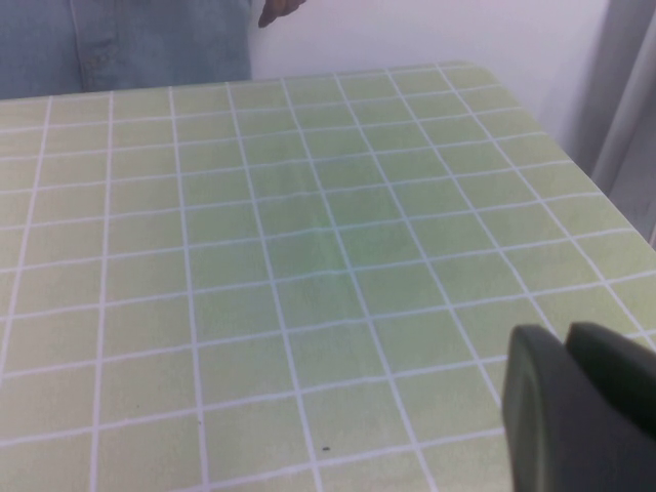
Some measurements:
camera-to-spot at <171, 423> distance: 35.4 cm.
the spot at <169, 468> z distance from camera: 33.4 cm.
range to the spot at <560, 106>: 92.2 cm.
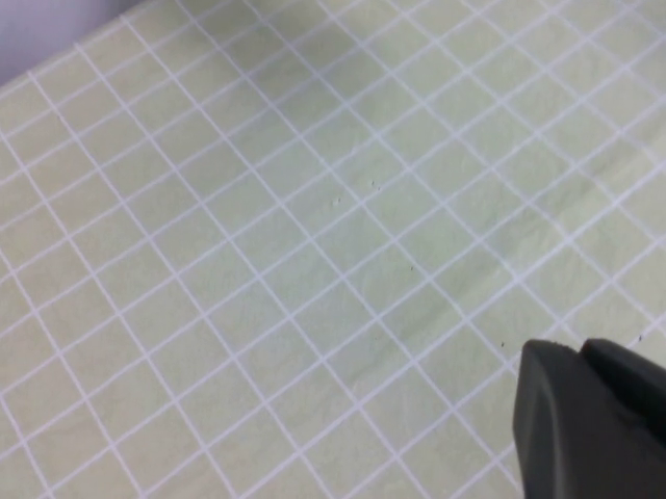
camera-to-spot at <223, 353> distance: 44.5 cm.
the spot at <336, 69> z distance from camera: 53.6 cm.
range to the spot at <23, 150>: 53.0 cm.
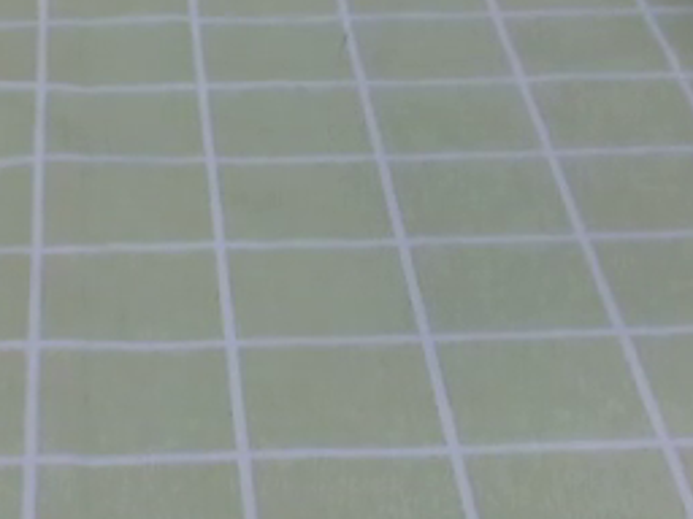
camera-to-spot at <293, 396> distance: 38.8 cm.
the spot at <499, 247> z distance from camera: 44.1 cm.
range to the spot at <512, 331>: 41.3 cm.
